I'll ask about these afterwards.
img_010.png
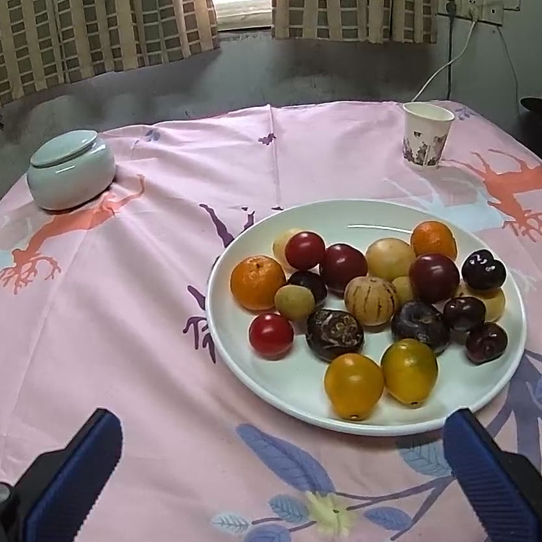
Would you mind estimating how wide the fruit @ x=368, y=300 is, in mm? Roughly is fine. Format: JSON {"answer_mm": 42}
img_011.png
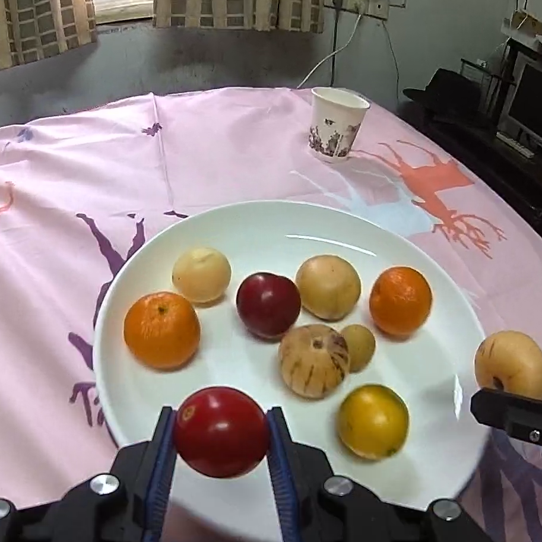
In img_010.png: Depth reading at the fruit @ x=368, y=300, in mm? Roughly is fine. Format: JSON {"answer_mm": 283}
